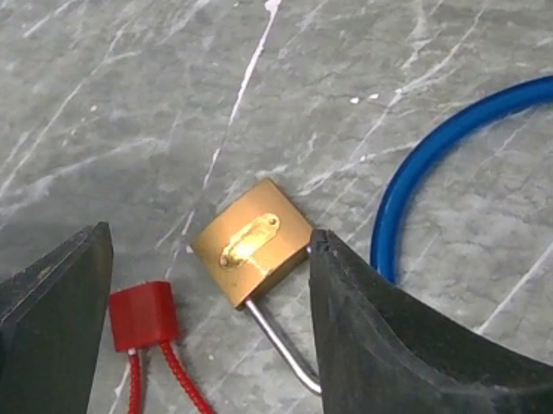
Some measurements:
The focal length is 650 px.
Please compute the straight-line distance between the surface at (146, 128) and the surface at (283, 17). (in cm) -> About 11.0 cm.
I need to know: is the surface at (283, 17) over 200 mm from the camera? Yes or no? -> Yes.
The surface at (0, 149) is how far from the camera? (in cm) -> About 43.3 cm.
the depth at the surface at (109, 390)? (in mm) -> About 349 mm.
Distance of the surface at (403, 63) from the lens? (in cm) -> About 35.9 cm.
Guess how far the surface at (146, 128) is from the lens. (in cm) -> About 39.9 cm.
